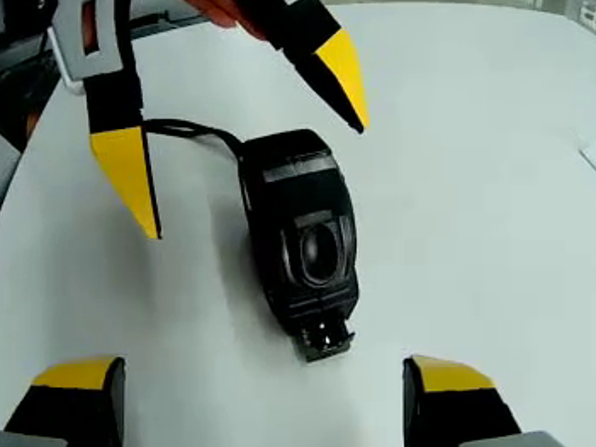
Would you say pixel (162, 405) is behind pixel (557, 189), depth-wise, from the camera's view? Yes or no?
No.

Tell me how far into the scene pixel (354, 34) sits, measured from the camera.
The z-distance from the camera to pixel (354, 34) is 43.8 centimetres.

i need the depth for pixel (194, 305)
The depth of pixel (194, 305) is 20.0 centimetres.

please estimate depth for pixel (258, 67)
The camera depth at pixel (258, 67) is 37.9 centimetres.

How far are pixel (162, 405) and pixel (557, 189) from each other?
Going straight from pixel (162, 405) to pixel (557, 189) covers 33.1 centimetres.

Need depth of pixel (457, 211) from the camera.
The distance from the camera to pixel (457, 211) is 24.1 centimetres.

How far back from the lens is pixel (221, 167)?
The camera is separated from pixel (221, 167) by 27.3 centimetres.

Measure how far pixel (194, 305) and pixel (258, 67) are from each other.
A string stretched from pixel (194, 305) to pixel (258, 67) would measure 28.7 centimetres.

